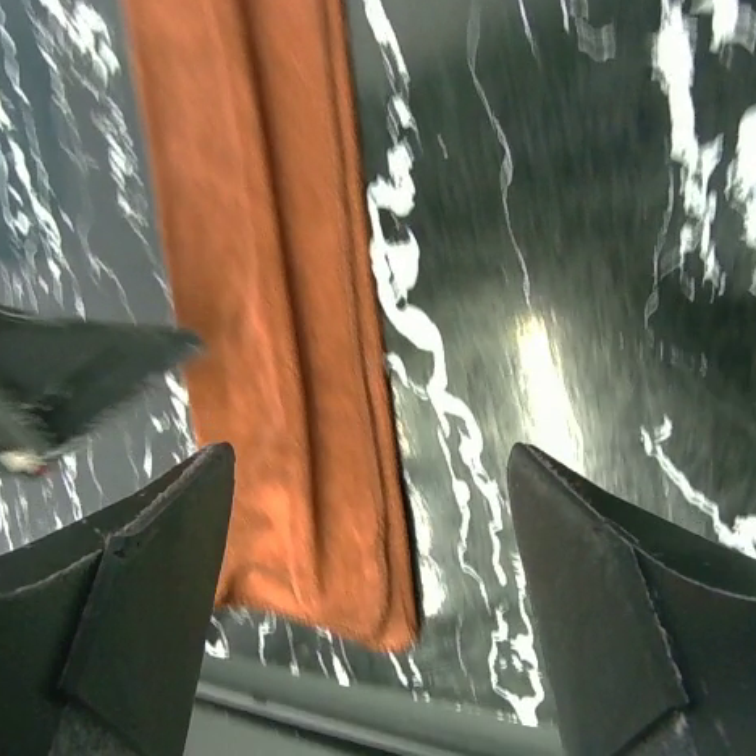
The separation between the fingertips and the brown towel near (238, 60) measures twenty-two centimetres.
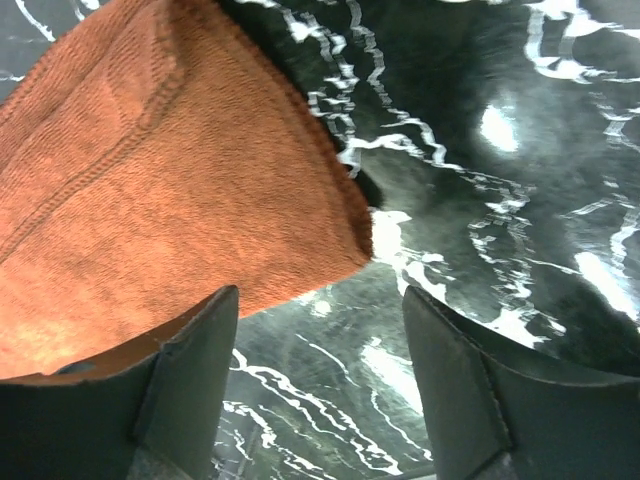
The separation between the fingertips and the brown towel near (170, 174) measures nine centimetres.
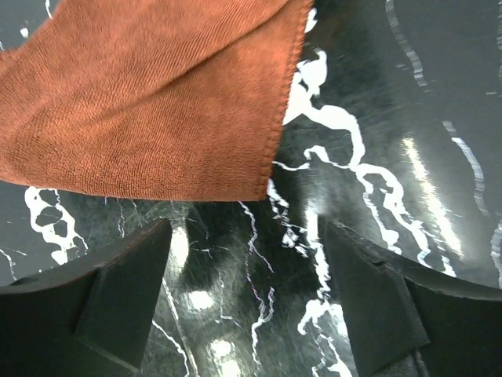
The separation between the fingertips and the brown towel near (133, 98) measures nine centimetres.
